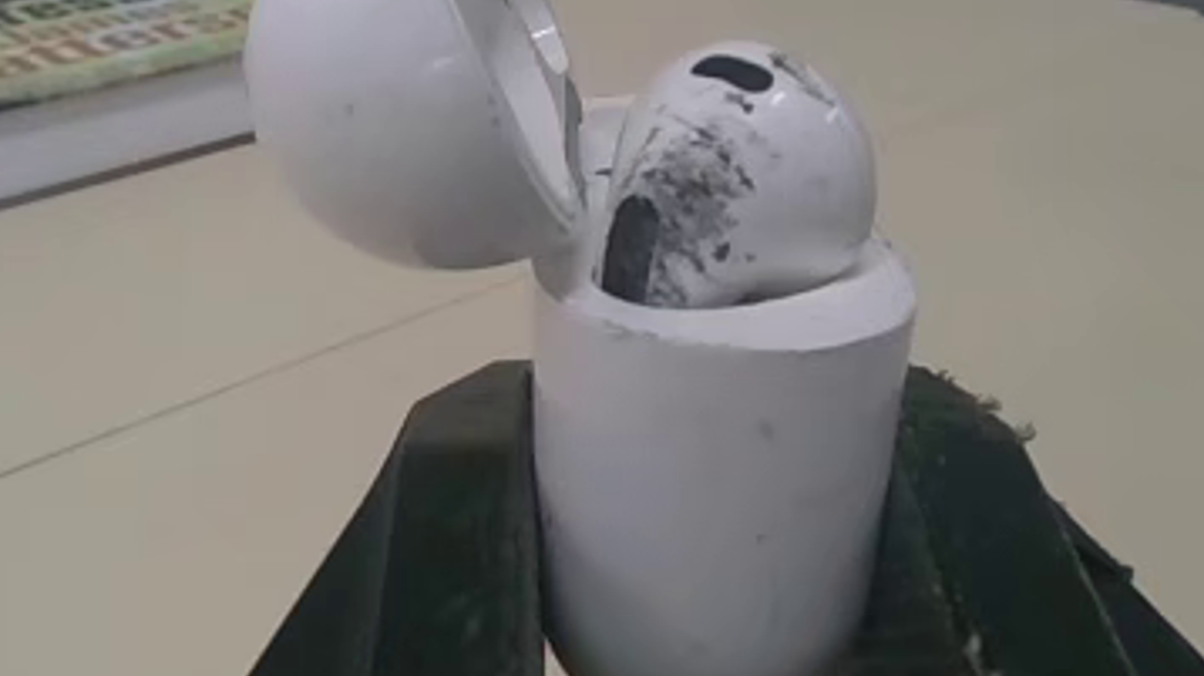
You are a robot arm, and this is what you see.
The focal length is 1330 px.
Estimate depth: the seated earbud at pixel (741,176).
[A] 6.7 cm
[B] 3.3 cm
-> [A] 6.7 cm
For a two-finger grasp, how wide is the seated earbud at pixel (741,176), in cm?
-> 1.4 cm
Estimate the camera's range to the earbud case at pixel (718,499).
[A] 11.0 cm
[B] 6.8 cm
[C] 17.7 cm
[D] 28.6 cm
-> [B] 6.8 cm
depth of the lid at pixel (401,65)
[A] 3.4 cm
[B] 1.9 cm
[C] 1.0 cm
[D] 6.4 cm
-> [D] 6.4 cm
